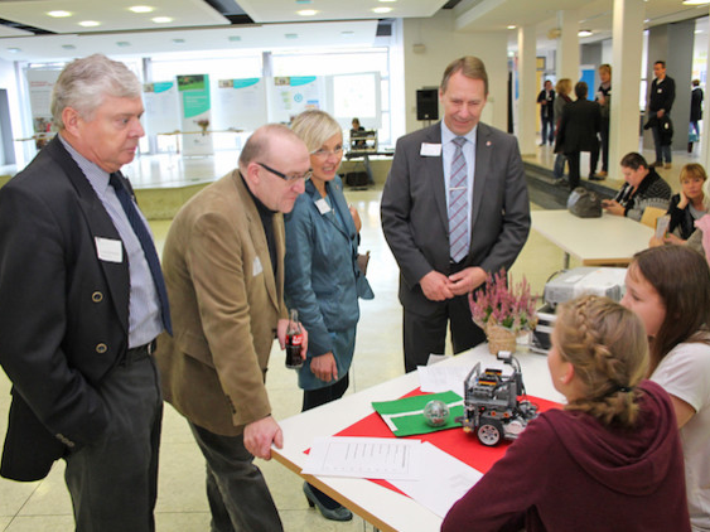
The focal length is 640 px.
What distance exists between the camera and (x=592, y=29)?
17.6m

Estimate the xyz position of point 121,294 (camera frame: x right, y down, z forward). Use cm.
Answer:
(-55, 7, 152)

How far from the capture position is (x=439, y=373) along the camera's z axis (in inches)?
86.4

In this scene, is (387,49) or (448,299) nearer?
(448,299)

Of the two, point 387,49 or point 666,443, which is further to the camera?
point 387,49

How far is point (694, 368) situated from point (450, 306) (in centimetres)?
126

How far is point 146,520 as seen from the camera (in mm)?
1689

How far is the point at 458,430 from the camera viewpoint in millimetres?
1807

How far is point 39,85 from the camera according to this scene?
15623mm

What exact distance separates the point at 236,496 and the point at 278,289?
68cm

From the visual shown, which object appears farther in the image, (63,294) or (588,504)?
(63,294)

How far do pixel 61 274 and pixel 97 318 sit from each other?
0.46ft

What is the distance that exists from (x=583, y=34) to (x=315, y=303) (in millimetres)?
19208

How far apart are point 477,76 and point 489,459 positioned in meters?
1.56

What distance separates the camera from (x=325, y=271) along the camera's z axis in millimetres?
2360

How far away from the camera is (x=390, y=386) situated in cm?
213

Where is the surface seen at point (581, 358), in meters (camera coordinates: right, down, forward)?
(0.43, 0.17, 1.20)

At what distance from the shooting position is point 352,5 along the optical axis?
11.5 m

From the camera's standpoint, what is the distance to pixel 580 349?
1203 mm

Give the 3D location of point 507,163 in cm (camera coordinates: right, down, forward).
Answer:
(65, -44, 275)

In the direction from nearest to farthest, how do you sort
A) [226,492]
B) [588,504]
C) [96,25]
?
[588,504]
[226,492]
[96,25]

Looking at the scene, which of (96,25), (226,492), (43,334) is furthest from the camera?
(96,25)

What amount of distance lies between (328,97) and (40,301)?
16253 mm
